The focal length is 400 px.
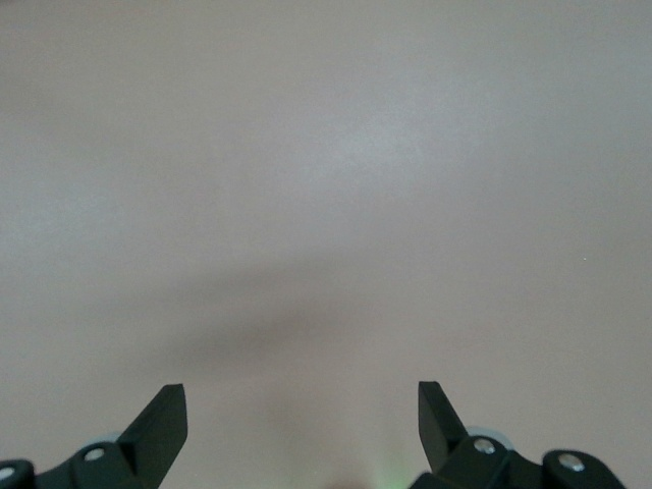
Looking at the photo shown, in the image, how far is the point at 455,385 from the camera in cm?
68.2

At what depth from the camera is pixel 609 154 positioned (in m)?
0.628

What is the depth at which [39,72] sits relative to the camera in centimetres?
61.1

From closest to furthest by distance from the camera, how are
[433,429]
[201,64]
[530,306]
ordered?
1. [433,429]
2. [201,64]
3. [530,306]

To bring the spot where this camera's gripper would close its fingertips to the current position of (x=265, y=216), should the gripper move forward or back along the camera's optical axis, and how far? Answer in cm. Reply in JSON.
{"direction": "forward", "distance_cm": 47.8}

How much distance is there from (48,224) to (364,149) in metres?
0.531

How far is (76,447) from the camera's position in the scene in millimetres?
695

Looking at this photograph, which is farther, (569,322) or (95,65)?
(569,322)

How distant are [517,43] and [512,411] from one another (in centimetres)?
61.2

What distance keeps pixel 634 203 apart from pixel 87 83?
0.899 metres

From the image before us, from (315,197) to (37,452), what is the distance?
67.0 cm

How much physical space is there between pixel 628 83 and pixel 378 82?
1.285 feet

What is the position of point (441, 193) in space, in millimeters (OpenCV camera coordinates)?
(183, -86, 637)

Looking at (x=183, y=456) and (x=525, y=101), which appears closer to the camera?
(x=525, y=101)

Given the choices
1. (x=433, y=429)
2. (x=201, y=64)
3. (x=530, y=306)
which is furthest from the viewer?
(x=530, y=306)

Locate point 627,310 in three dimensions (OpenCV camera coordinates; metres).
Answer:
(0.507, 0.109, 0.663)

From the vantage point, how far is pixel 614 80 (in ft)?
2.008

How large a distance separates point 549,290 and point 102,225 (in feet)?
2.467

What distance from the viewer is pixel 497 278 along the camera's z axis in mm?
656

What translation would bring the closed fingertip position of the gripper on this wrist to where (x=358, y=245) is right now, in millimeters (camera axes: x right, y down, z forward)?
(59, -62, 484)

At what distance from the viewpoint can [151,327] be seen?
66.7 cm

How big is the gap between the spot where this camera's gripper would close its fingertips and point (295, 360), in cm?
53.1

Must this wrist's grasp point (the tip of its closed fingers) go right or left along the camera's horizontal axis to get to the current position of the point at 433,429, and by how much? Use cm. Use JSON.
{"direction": "right", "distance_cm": 4.5}

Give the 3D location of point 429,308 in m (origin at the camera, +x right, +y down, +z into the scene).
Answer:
(0.170, 0.104, 0.663)

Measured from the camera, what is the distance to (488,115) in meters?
0.620

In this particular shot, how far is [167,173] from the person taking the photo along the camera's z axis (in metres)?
0.633

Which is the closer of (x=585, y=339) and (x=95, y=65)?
(x=95, y=65)
